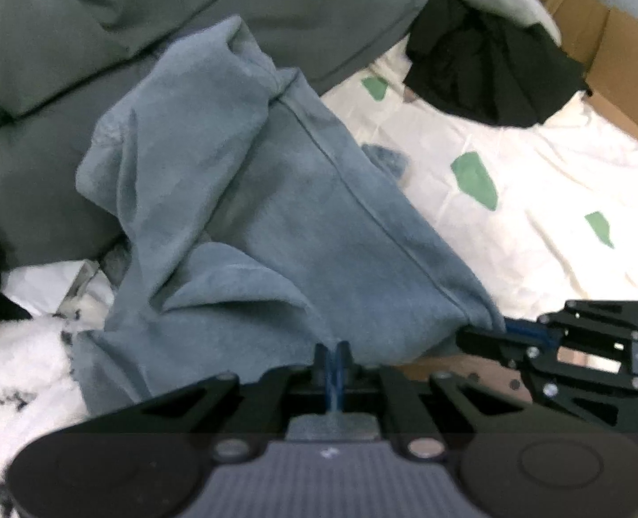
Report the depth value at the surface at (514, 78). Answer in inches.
Maybe 13.0in.

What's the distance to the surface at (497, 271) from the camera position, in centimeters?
Around 28.4cm.

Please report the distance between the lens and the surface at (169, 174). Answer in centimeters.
21.6cm, roughly.

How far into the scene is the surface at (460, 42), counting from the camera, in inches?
About 14.0in from the camera.

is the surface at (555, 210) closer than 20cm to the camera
No

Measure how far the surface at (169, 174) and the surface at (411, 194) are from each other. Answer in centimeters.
About 23.3cm apart.

